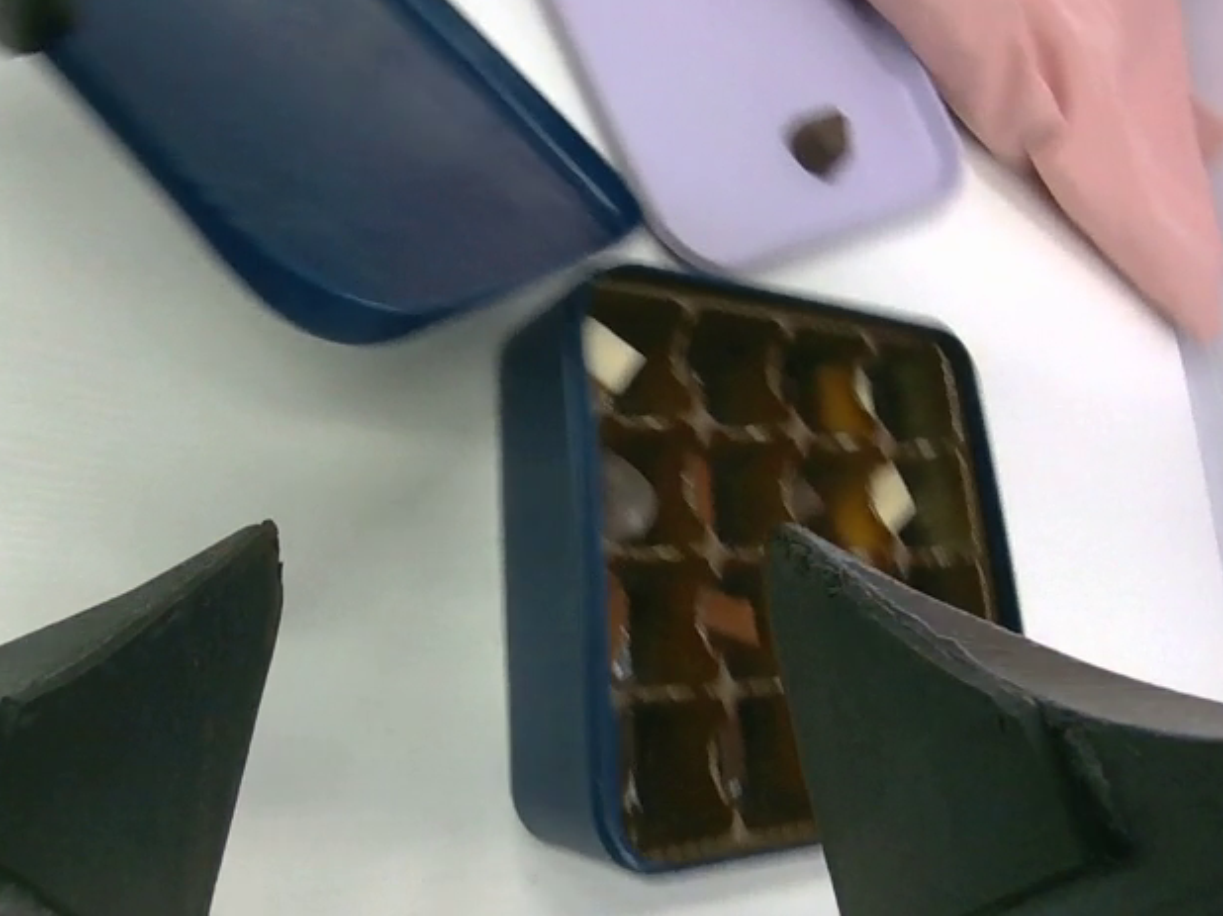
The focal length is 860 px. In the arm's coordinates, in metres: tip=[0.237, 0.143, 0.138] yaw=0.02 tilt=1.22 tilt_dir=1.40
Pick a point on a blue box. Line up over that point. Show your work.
Blue box: at (652, 742)
Where the gripper would land: (327, 605)
Error right in the image ≈ 0.101 m
Error up in the image ≈ -0.041 m
Image right, in the arm's axes = (cos(yaw), sin(yaw)) = (cos(0.02), sin(0.02)) = (1.000, 0.020)
Image up, in the arm's axes = (-sin(yaw), cos(yaw)) = (-0.020, 1.000)
Move = error right × image right + error up × image up = 0.101 × (1.000, 0.020) + (-0.041) × (-0.020, 1.000) = (0.102, -0.039) m
Goal = tip + move = (0.237, 0.143) + (0.102, -0.039) = (0.339, 0.104) m
Length of the move = √(0.102² + (-0.039)²) = 0.109 m
Lined up to begin with (within 0.02 m)? 0.109 ≥ 0.02, so no
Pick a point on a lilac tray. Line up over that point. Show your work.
Lilac tray: at (721, 50)
Where the gripper would land: (327, 605)
Error right in the image ≈ 0.168 m
Error up in the image ≈ 0.265 m
Image right, in the arm's axes = (cos(yaw), sin(yaw)) = (cos(0.02), sin(0.02)) = (1.000, 0.020)
Image up, in the arm's axes = (-sin(yaw), cos(yaw)) = (-0.020, 1.000)
Move = error right × image right + error up × image up = 0.168 × (1.000, 0.020) + 0.265 × (-0.020, 1.000) = (0.163, 0.268) m
Goal = tip + move = (0.237, 0.143) + (0.163, 0.268) = (0.400, 0.411) m
Length of the move = √(0.163² + 0.268²) = 0.314 m
Lined up to begin with (within 0.02 m)? 0.314 ≥ 0.02, so no
